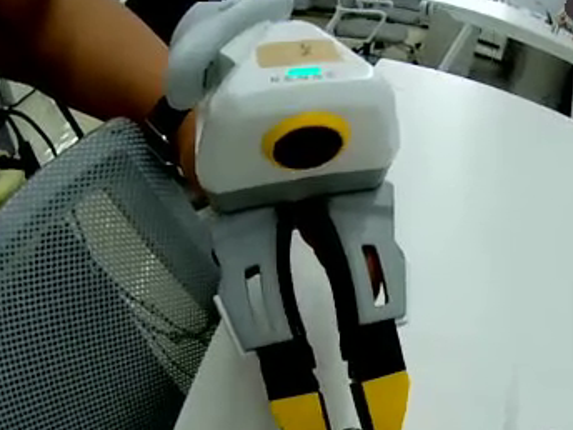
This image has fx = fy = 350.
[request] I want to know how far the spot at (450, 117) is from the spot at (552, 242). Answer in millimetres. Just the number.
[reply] 262
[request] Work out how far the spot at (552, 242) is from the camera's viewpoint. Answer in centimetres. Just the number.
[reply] 30.6
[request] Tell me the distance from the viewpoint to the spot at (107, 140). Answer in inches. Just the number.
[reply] 8.1
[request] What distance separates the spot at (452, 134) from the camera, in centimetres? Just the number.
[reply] 45.6
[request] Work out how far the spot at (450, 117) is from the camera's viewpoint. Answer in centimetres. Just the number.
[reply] 49.2
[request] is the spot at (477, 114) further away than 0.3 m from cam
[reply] Yes.
